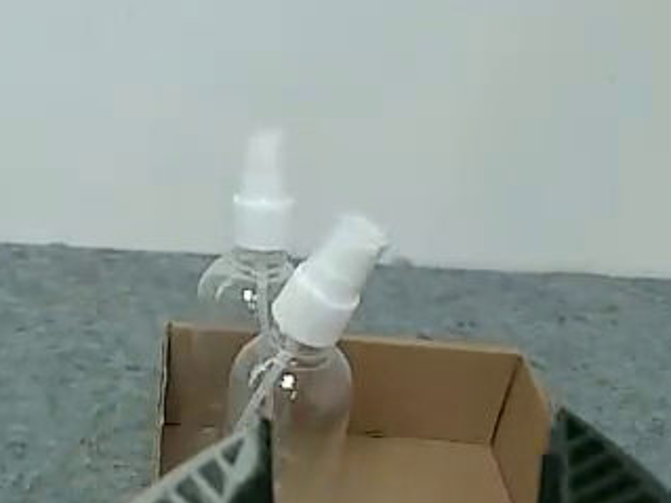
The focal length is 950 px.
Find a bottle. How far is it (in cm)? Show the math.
Position in the image: (291, 375)
Edges: (229, 384), (349, 408)
Size in the image = sqrt((349 - 229)^2 + (408 - 384)^2) = 122 px
Physical size ≈ 4.1 cm
Distance = focal length * physical size / size in the image = 950 * 4.1 / 122 = 31.9 cm
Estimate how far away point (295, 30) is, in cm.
49.7
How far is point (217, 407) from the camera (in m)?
0.406
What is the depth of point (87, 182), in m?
0.509
